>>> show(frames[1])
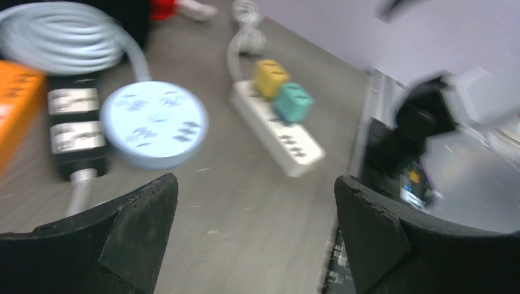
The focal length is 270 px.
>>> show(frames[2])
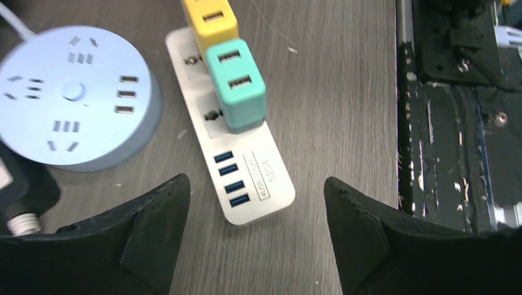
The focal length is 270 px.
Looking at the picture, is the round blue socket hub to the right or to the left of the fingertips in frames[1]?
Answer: left
